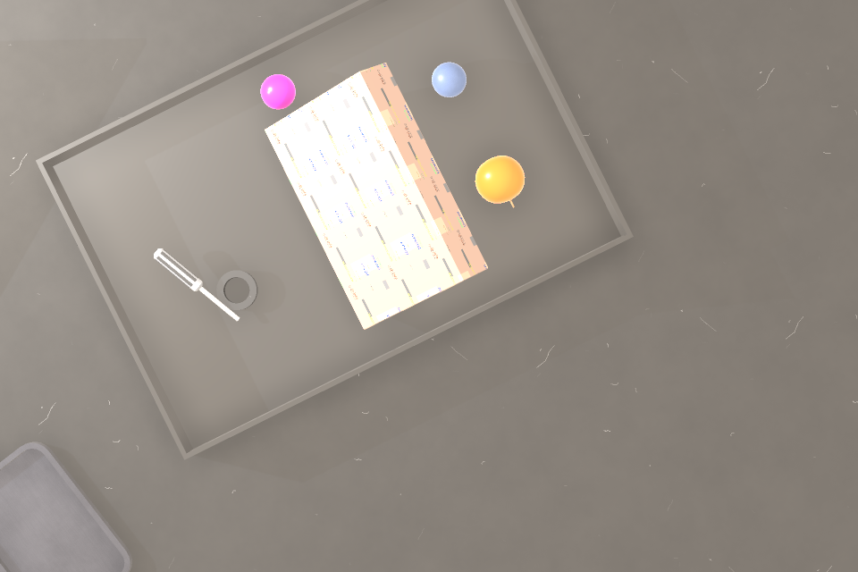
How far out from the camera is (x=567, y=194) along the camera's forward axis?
2541mm

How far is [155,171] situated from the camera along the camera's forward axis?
8.332ft

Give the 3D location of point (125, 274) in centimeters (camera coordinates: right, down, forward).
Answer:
(-37.3, -1.4, 253.9)

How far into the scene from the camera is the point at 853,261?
254.5 cm

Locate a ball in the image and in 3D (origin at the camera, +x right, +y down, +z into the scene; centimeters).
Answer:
(278, 91), at (-18.2, -23.5, 249.8)

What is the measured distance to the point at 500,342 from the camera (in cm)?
254.3

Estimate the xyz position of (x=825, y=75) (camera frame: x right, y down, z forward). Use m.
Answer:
(0.489, -0.260, 2.545)

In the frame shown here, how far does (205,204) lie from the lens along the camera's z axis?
8.333 ft

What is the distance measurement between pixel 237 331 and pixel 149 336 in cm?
10.8

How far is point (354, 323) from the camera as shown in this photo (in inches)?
99.99

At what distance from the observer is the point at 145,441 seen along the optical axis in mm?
2542

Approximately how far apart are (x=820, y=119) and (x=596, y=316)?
36.8 cm

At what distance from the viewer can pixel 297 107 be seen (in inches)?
100.02

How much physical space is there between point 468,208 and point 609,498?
1.301 ft

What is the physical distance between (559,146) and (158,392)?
57.4cm
